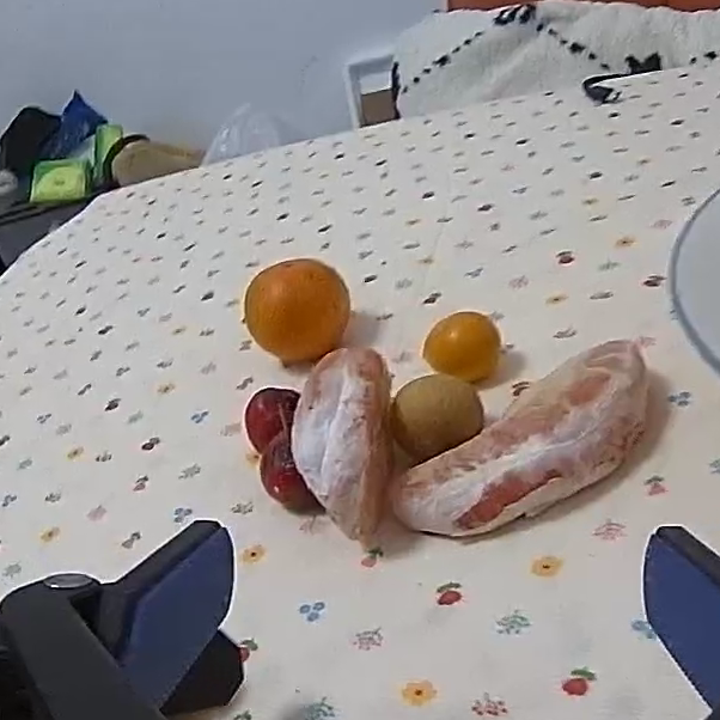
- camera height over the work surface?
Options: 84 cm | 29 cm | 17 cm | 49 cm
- 17 cm
